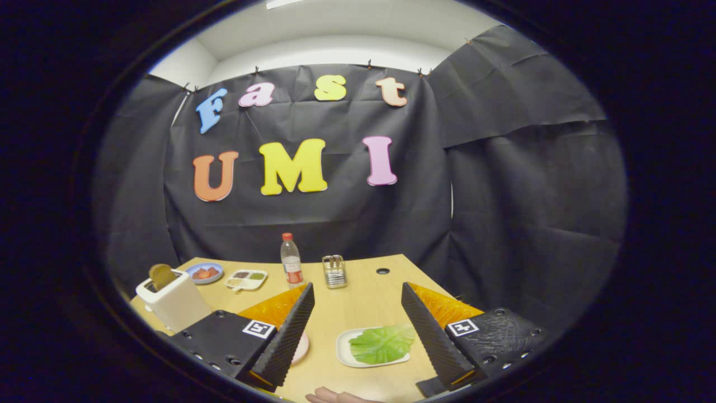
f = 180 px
Can you tell if the wooden table at (358, 305) is closer to the camera than the metal rack at (334, 271)? -> Yes
distance from the wooden table at (358, 305) to the metal rack at (334, 271)? Use a full sentence. -> A string stretched from the wooden table at (358, 305) to the metal rack at (334, 271) would measure 16.2 cm.
Estimate depth: the divided tray at (246, 279). Use a full sentence. -> The divided tray at (246, 279) lies at roughly 52.6 cm from the camera.
Please report the distance between the lens and the capped bottle at (291, 262). Use a full sentence. -> The photo places the capped bottle at (291, 262) at a depth of 52.0 cm.
